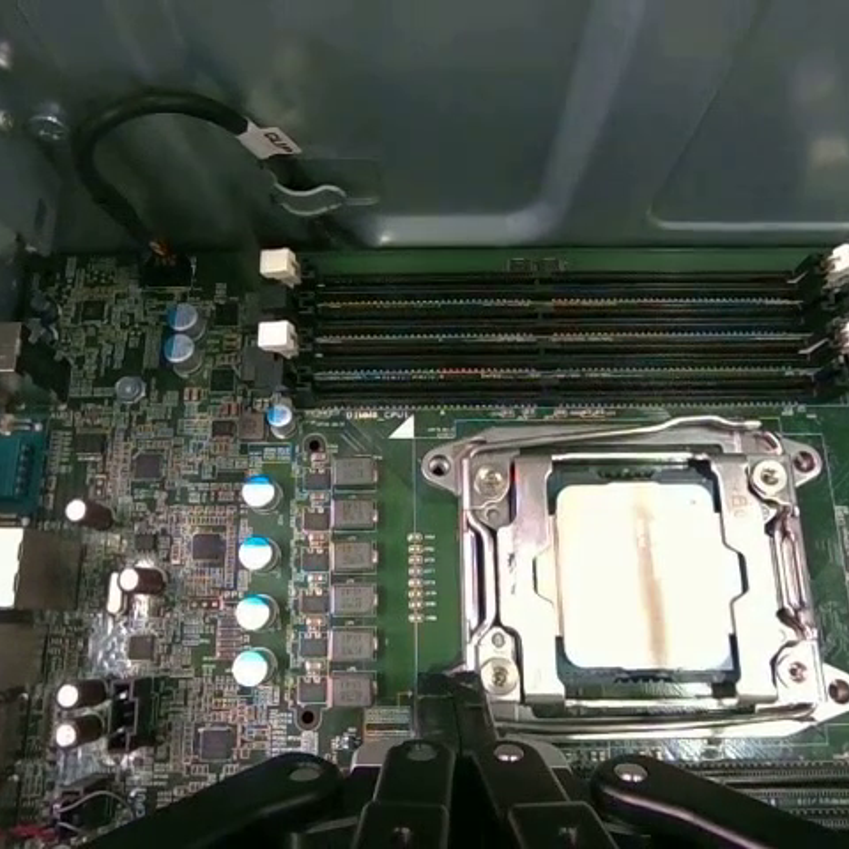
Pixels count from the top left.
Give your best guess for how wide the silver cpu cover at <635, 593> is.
83 mm
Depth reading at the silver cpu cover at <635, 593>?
164 mm
